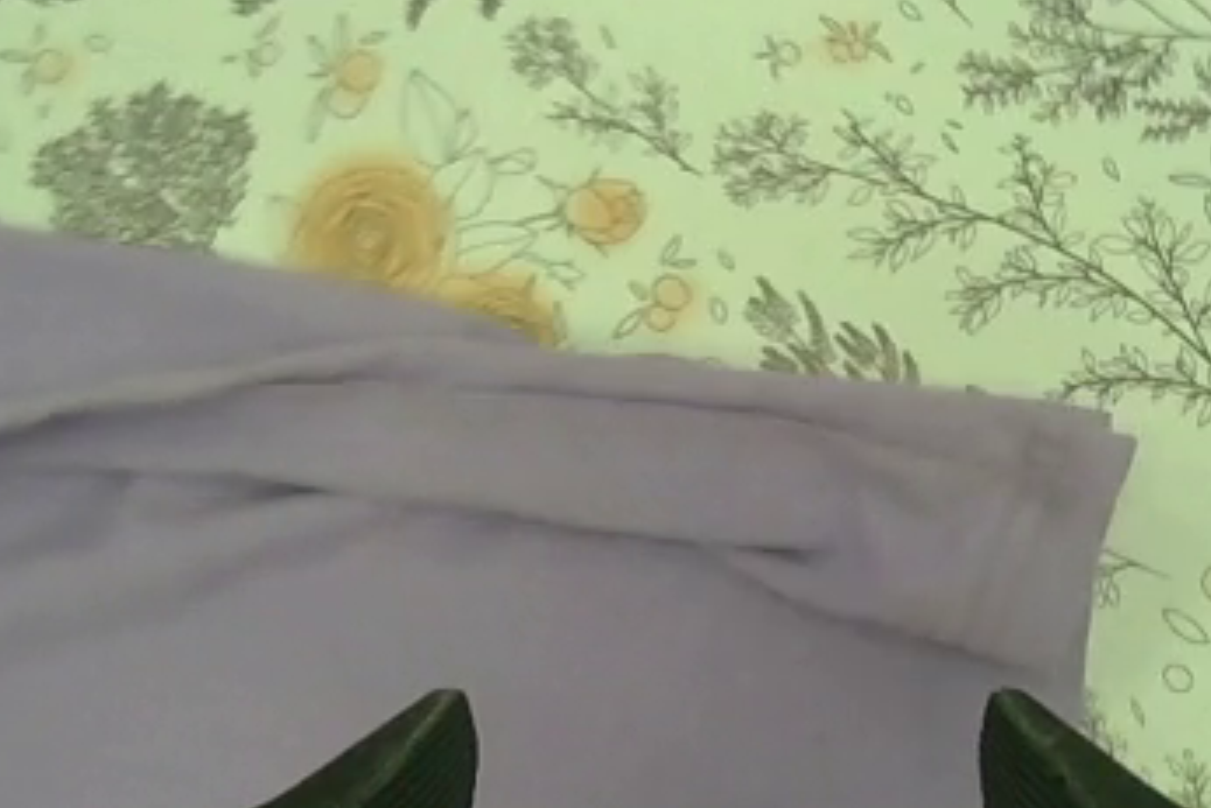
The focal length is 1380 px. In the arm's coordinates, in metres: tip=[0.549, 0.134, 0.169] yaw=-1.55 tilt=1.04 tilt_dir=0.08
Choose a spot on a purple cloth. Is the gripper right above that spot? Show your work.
Purple cloth: pixel (29, 550)
Spot straight below the gripper: (800, 740)
Gap right in the picture ≈ -0.181 m
Gap up in the picture ≈ 0.044 m
Picture right, in the arm's axes = (cos(yaw), sin(yaw)) = (cos(-1.55), sin(-1.55)) = (0.021, -1.000)
Picture up, in the arm's axes = (-sin(yaw), cos(yaw)) = (1.000, 0.021)
Move = gap right × picture right + gap up × picture up = -0.181 × (0.021, -1.000) + 0.044 × (1.000, 0.021) = (0.040, 0.182) m
Goal = tip + move = (0.549, 0.134) + (0.040, 0.182) = (0.589, 0.316) m
Length of the move = √(0.040² + 0.182²) = 0.186 m
Lined up (within 0.02 m)? 0.186 ≥ 0.02, so no
